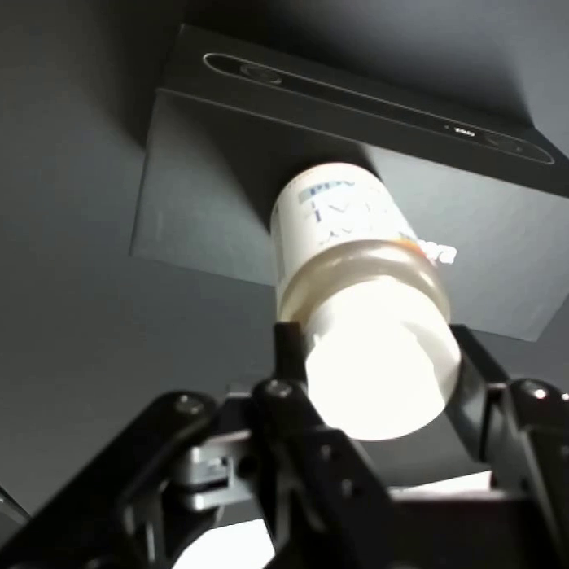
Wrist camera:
The estimated depth of the white bottle from the camera is 15.7 centimeters.
The span of the white bottle from edge to edge is 4.2 centimeters.
